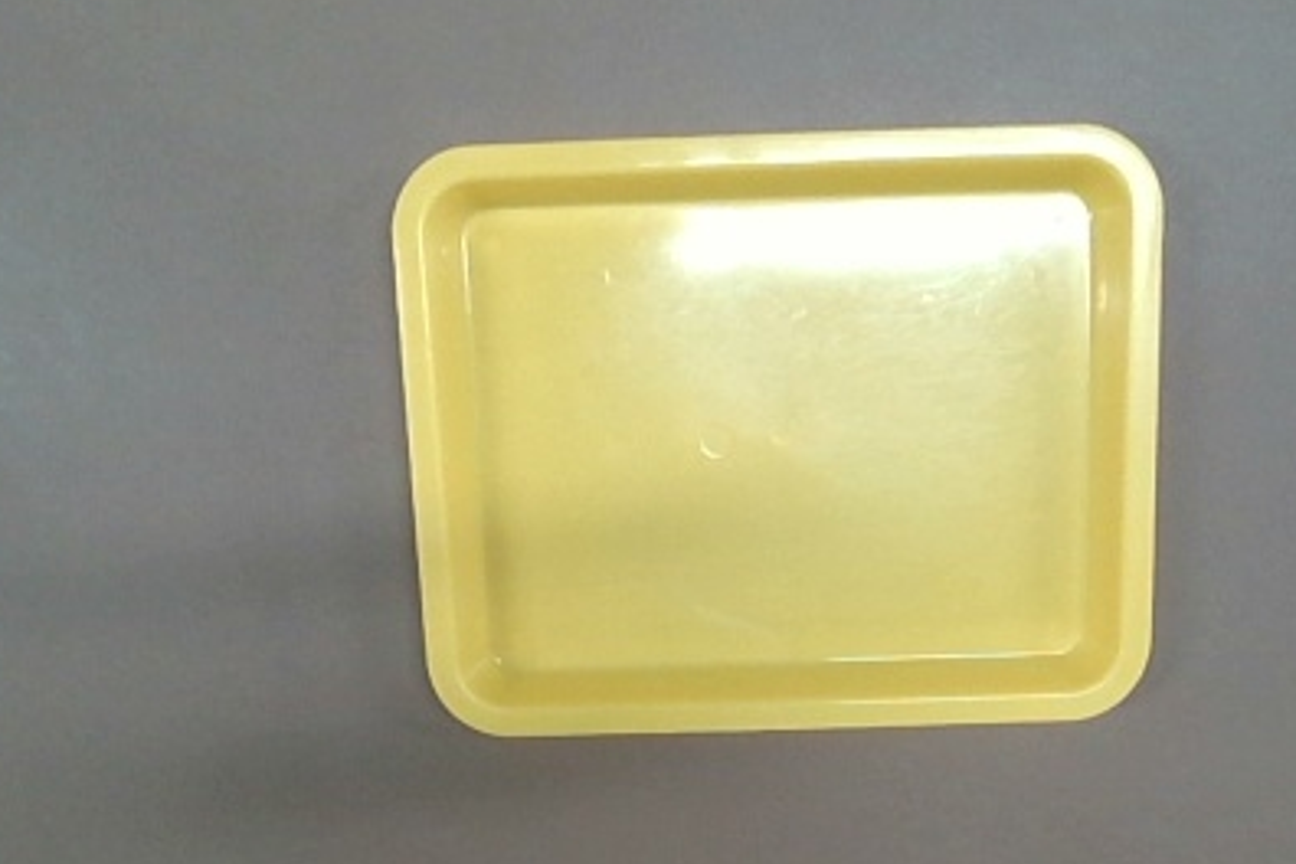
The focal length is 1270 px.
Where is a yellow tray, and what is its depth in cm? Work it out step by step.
Location: (783, 414)
Edge pixels: (413, 442), (1152, 420)
Span in pixels = √((1152 − 413)² + (442 − 420)²) = 739 px
True span ≈ 32.8 cm
Distance = focal length × true span / span in pixels = 1270 × 32.8 / 739 = 56.4 cm
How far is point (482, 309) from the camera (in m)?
0.58
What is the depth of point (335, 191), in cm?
56.8
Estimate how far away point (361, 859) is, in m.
0.63
